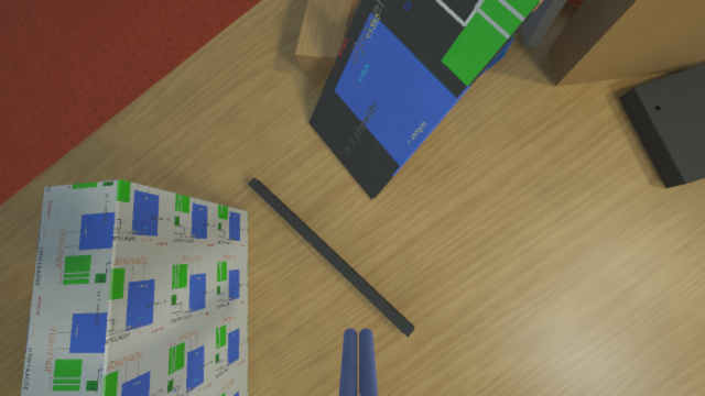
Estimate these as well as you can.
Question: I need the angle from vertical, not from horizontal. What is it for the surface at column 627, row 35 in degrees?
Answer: 0 degrees

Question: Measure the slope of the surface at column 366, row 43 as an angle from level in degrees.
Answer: 48 degrees

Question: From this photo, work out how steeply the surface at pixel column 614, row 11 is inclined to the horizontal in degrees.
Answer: 90 degrees

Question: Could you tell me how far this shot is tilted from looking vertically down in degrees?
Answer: 13 degrees

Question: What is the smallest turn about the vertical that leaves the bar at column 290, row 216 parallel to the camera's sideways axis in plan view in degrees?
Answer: 42 degrees

